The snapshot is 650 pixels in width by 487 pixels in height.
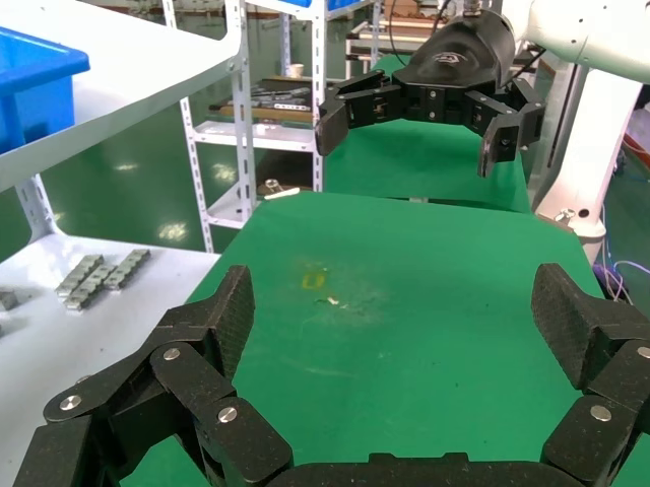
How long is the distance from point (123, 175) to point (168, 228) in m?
0.815

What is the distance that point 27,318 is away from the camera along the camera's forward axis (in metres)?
0.810

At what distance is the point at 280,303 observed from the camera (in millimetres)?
628

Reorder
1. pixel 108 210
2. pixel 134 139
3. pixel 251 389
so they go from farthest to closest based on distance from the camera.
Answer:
pixel 134 139
pixel 108 210
pixel 251 389

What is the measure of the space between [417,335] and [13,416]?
56.8 centimetres

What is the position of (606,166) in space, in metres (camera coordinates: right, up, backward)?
(1.270, 0.346, -1.888)

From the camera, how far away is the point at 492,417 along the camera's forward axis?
0.466 meters

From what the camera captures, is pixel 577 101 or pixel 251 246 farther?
pixel 577 101

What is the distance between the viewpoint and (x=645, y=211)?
114.86 inches

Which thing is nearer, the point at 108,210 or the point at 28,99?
the point at 28,99

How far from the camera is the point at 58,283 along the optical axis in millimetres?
896

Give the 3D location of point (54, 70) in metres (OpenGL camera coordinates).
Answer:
(-0.213, 0.137, -0.366)

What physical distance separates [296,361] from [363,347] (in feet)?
0.282

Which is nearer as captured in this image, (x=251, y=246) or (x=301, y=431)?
(x=301, y=431)

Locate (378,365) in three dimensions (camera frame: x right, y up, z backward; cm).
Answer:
(6.5, -14.9, -53.1)

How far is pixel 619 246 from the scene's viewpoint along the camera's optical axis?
8.340ft

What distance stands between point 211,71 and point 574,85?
5.667 feet

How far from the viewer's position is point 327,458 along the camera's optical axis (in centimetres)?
43.2

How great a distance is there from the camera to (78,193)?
2.892 meters

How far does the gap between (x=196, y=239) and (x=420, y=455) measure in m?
2.178

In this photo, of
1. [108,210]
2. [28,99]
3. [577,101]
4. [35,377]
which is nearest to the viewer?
[28,99]

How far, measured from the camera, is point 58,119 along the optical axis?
0.412 metres

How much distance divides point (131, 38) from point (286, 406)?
0.519 metres
